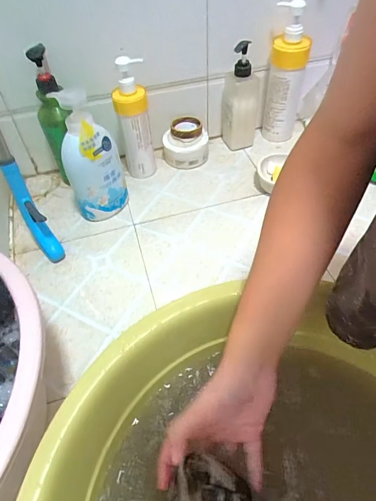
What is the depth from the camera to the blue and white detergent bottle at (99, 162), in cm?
64.3
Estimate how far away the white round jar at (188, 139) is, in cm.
81.6
